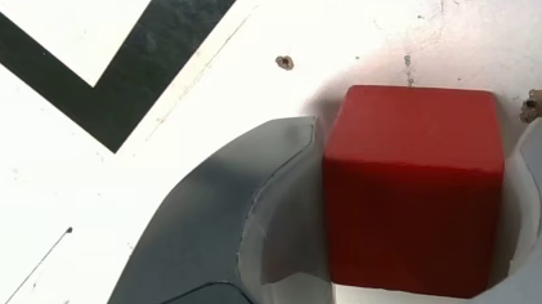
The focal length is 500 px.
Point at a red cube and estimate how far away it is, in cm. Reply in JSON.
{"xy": [413, 157], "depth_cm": 10.8}
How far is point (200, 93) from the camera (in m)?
0.16
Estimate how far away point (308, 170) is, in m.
0.10
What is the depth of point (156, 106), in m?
0.16
